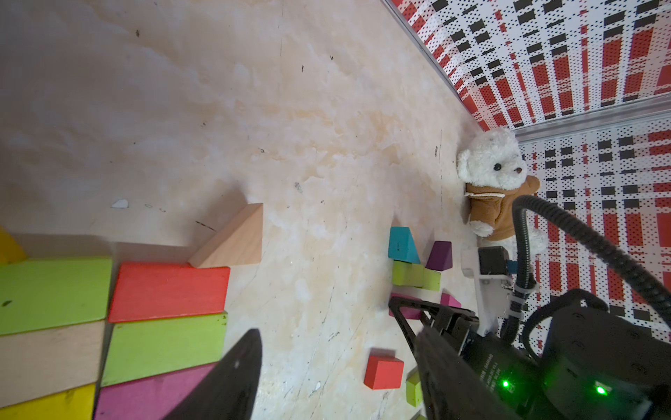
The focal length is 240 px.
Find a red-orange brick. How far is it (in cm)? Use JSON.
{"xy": [168, 290], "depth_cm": 14.4}
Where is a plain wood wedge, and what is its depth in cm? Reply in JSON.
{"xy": [236, 236], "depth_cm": 15.8}
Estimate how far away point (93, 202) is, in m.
0.133
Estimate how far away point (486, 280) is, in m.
0.260
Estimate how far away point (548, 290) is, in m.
0.608
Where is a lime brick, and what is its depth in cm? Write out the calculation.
Pixel: (163, 349)
Edge pixels: (161, 319), (167, 372)
Apparent span = sqrt((167 - 161)**2 + (372 - 319)**2) = 53 px
Real span ~ 3.0 cm
Depth = focal length * real span / apparent span = 240 * 3.0 / 53 = 13.6 cm
